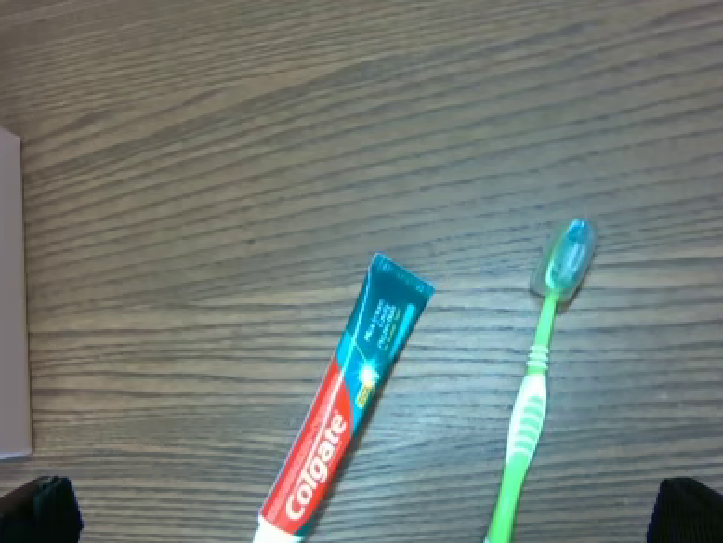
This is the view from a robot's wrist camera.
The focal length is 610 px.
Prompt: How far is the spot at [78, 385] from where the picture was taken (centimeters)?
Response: 30.7

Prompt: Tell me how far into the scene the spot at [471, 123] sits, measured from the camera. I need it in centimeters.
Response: 29.7

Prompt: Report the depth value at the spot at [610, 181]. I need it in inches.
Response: 10.8

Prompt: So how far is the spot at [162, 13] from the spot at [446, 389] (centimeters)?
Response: 27.2

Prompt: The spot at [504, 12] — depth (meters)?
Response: 0.308

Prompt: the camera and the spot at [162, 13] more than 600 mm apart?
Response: Nope

